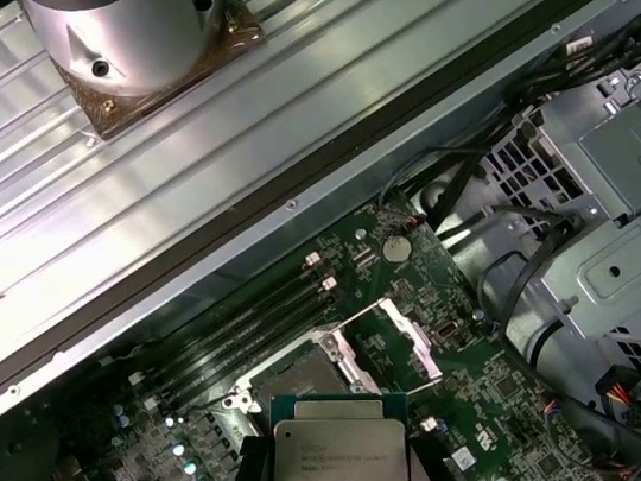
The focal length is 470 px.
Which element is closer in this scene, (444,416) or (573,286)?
(573,286)

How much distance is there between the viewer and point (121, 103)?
37.5 centimetres

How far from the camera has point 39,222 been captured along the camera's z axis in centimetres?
37.0

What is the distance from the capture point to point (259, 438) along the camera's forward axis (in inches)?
5.58

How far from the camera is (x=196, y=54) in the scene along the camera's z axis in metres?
0.364

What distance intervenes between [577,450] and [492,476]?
62mm

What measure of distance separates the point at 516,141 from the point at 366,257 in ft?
0.409

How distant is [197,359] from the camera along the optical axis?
1.083 feet

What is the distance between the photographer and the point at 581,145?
27.0cm

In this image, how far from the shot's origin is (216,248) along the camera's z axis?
0.633 feet

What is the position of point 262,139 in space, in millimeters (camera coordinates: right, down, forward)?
(-46, -81, 377)

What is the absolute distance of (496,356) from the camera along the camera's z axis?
332 mm

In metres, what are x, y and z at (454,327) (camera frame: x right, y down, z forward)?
(0.091, 0.059, 0.322)

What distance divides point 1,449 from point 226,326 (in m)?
0.148

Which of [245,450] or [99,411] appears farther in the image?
[99,411]

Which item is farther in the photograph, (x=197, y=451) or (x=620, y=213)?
(x=197, y=451)

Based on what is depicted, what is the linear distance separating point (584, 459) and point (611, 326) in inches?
4.95

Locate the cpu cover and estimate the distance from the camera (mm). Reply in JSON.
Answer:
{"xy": [397, 341], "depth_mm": 333}
